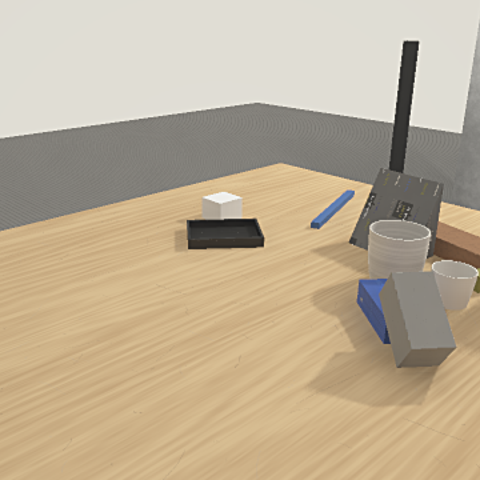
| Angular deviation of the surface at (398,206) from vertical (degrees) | 29 |
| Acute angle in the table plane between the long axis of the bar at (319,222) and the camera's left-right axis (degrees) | 64 |
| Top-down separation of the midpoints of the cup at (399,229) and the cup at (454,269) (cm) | 7.9 |
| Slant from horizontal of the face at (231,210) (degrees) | 90 |
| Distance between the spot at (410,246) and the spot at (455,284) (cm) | 7.1 |
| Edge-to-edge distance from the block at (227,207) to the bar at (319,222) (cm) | 12.6 |
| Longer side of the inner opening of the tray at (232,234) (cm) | 11.1 |
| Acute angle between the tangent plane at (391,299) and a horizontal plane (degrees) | 89 |
